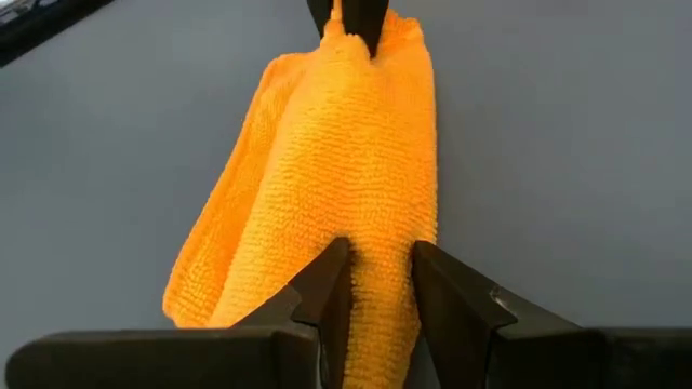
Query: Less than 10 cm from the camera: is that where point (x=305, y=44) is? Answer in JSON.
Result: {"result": false}
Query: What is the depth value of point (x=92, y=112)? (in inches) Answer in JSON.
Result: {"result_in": 7.6}
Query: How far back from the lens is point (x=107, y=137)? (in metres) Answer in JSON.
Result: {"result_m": 0.181}
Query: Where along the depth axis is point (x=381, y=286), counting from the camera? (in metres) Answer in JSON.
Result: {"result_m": 0.103}
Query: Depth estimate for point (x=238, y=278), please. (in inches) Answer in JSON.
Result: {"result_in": 4.2}
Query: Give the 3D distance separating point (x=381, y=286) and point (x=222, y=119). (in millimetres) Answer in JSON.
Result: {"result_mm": 115}
